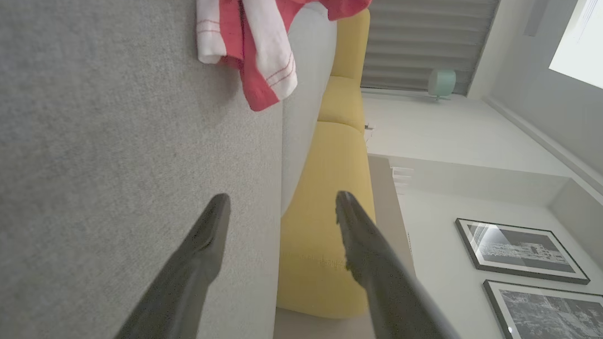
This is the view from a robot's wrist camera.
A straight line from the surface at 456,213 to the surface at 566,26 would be 2172 millimeters long.
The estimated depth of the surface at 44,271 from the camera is 86 millimeters.
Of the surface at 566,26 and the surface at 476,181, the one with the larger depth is the surface at 566,26.
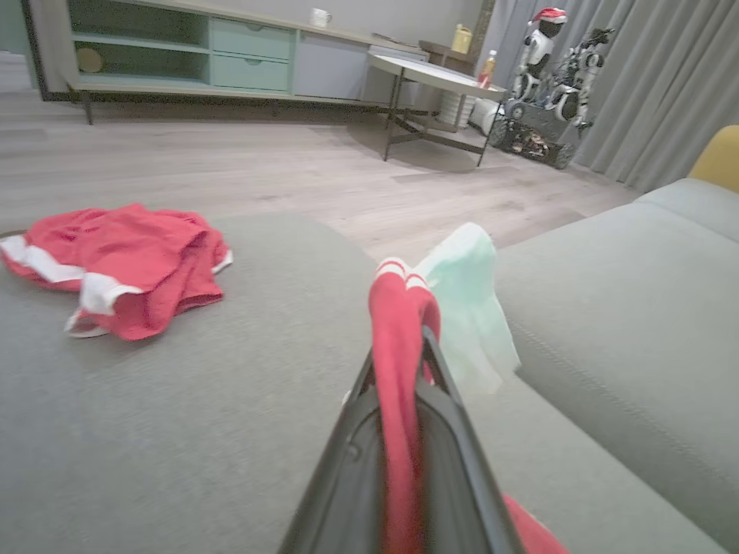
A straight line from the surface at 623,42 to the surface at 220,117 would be 3030 millimeters long.
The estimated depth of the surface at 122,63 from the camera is 1870 millimeters.
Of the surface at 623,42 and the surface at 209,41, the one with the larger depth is the surface at 623,42.
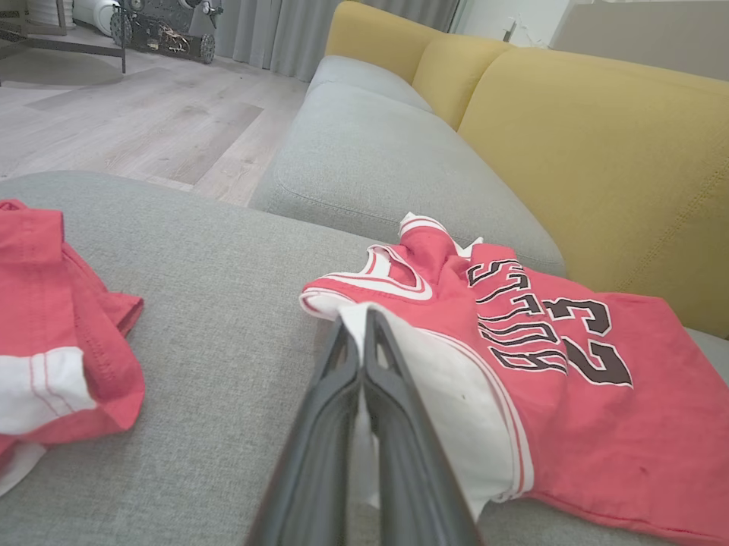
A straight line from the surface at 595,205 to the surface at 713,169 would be 187 millimeters long.
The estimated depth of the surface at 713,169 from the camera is 518 millimeters.
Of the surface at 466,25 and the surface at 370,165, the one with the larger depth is the surface at 466,25.
